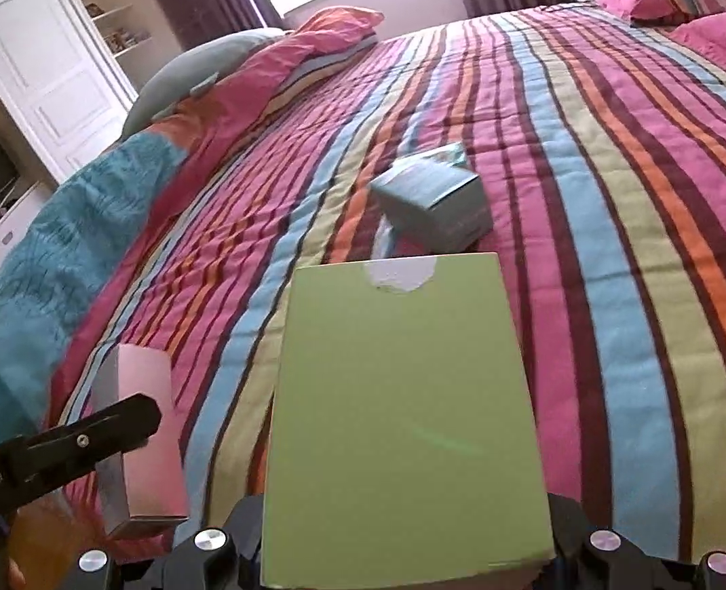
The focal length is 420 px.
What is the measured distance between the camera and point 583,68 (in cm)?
48.3

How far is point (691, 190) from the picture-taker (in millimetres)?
237

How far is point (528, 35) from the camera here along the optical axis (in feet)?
2.439

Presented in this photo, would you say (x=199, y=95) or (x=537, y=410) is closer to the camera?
(x=537, y=410)

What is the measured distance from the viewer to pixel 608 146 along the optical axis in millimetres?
314

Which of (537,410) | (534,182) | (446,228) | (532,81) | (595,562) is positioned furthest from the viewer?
(532,81)

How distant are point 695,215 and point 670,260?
0.189 ft

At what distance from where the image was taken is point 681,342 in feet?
0.549

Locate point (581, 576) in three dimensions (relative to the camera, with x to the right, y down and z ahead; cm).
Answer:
(4.0, 5.2, 5.6)

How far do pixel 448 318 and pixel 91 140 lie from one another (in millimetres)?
2626

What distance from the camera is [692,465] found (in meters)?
0.125

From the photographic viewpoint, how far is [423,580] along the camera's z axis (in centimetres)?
6.0

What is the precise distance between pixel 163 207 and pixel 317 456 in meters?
0.712

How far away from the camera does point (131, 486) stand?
13.4 centimetres

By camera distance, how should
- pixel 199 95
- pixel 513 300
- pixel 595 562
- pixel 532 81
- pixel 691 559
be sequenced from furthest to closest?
pixel 199 95
pixel 532 81
pixel 513 300
pixel 691 559
pixel 595 562

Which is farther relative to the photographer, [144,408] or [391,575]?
[144,408]

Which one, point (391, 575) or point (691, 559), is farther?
point (691, 559)

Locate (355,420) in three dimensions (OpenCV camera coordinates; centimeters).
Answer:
(-0.2, 2.6, 8.6)

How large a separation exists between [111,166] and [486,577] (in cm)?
79.5

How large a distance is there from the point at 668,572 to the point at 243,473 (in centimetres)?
23.3

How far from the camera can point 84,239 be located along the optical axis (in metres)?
0.544

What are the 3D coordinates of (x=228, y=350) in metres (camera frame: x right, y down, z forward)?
(-0.109, 0.042, 0.324)

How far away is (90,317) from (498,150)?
559 mm
